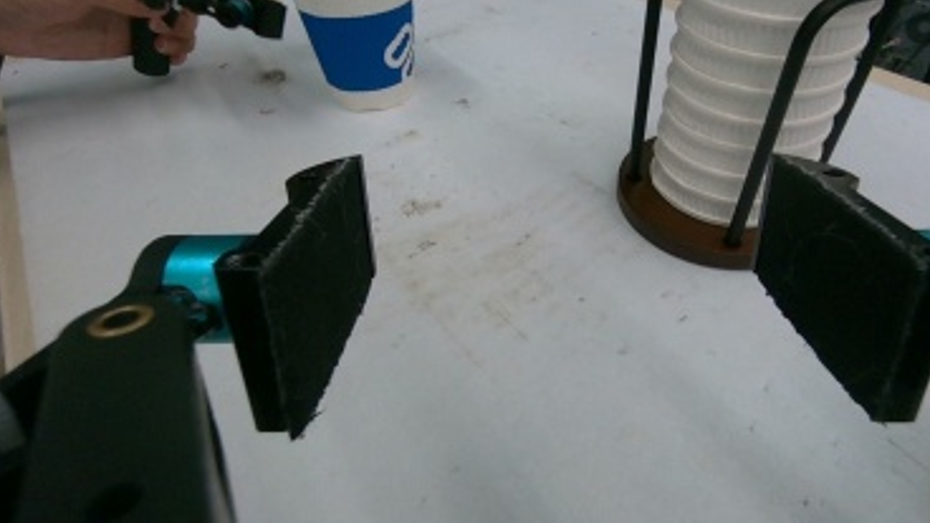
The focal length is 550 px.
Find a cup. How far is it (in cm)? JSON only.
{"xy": [370, 34], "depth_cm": 34.1}
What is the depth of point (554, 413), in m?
0.206
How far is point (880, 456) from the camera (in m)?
0.192
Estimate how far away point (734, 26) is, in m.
0.210
